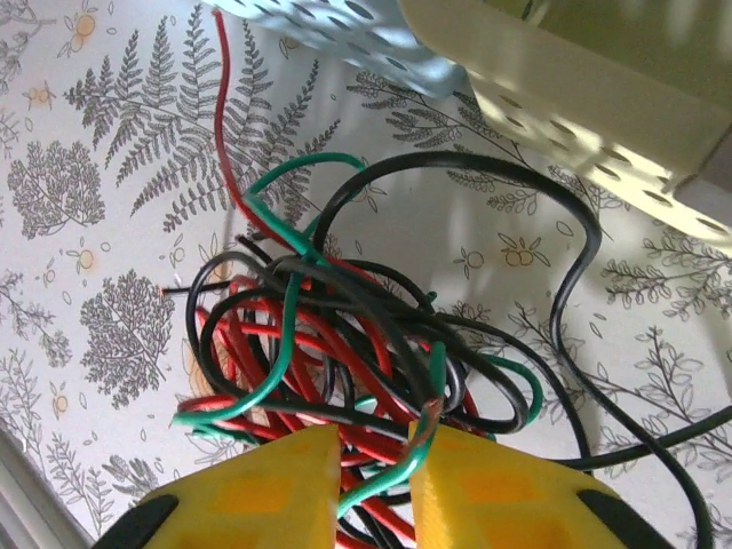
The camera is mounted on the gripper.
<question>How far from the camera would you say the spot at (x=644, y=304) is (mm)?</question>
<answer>Estimated at 138mm.</answer>
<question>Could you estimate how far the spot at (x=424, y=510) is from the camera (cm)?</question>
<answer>Depth: 6.8cm.</answer>
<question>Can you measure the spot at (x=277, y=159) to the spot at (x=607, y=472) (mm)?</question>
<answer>Around 164mm, point to point.</answer>
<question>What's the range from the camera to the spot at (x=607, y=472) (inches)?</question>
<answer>It's about 5.5in away.</answer>
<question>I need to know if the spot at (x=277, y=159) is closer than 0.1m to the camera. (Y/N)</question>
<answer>N</answer>
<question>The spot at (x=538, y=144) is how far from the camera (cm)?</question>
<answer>Somewhere near 14.0cm.</answer>
